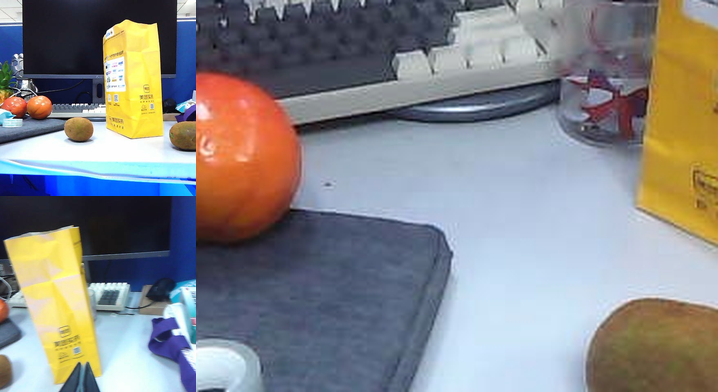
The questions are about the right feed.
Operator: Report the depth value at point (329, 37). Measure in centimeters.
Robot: 57.5 centimeters
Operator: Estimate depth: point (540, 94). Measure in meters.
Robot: 0.575 meters
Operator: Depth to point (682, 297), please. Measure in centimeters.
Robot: 40.7 centimeters
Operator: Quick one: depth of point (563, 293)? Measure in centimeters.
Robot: 41.2 centimeters
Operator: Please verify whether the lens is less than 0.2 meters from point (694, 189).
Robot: No
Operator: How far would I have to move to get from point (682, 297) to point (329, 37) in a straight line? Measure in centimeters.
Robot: 29.3 centimeters
